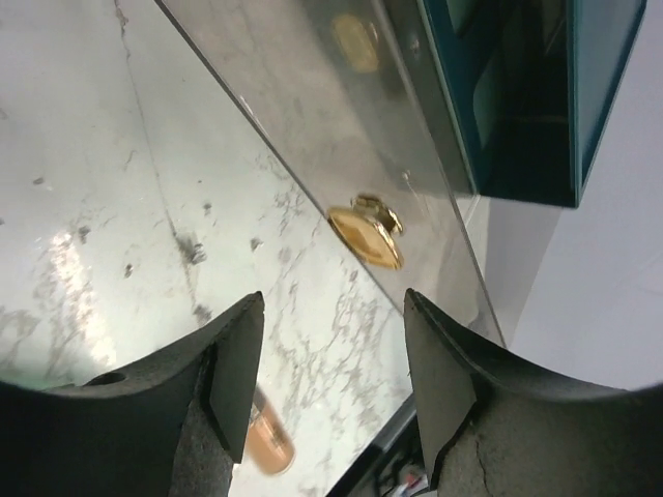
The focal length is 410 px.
Say how far the tool tip is from the tube at column 267, row 440.
Approx. 181mm.
